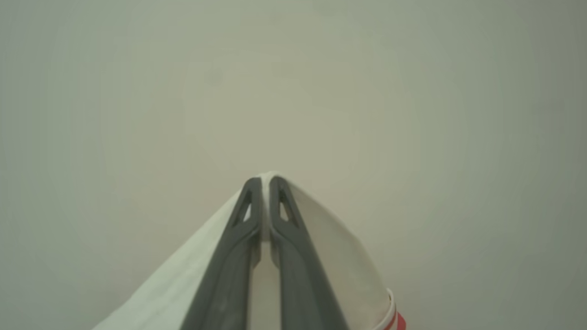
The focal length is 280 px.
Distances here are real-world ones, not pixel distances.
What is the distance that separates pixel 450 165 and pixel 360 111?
88 mm

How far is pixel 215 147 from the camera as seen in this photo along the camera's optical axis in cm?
27.4

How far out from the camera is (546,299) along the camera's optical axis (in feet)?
0.772

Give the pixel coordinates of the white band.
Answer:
(344, 269)

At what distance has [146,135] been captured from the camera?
1.039 ft

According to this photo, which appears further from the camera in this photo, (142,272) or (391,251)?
(142,272)

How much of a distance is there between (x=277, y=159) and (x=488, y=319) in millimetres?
238

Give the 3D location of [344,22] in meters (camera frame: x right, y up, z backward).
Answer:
(0.043, 0.122, -0.245)

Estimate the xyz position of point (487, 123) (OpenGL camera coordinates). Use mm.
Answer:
(159, 34, -236)

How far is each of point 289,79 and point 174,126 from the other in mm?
134

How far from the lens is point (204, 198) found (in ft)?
0.962

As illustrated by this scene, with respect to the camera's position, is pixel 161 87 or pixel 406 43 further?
pixel 161 87

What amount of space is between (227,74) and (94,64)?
0.227 metres

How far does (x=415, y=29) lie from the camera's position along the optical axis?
238 mm

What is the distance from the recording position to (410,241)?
24.9 cm

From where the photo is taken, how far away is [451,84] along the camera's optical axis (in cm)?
23.7

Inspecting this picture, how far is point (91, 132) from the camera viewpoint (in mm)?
364
